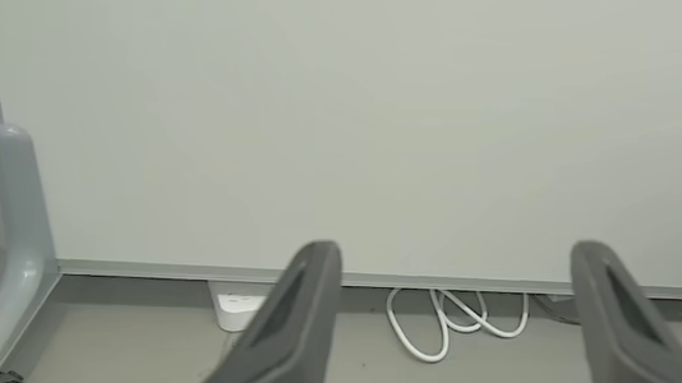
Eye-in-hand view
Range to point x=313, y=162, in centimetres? 70.8 centimeters.
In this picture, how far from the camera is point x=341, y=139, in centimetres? 69.2 centimeters.
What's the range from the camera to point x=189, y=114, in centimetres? 68.4 centimeters.
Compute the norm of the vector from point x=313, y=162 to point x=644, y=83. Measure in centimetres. 37.6 centimeters.
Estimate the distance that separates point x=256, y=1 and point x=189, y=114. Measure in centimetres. 13.7 centimeters.
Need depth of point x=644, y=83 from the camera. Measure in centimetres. 64.6 centimeters.
